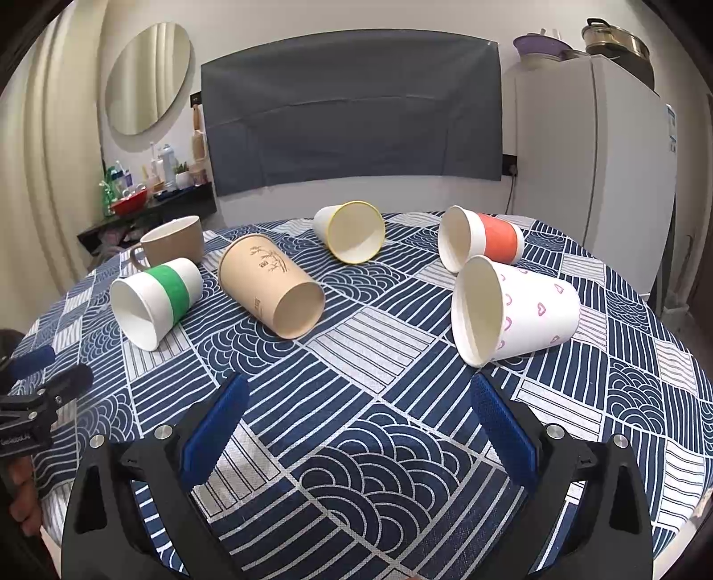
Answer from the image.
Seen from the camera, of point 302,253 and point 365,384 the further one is point 302,253.
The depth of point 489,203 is 96.4cm.
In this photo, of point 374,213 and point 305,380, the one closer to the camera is point 305,380.
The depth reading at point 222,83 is 73.2cm.
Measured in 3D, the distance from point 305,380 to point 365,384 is 4.1cm.
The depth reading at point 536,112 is 63.7cm.
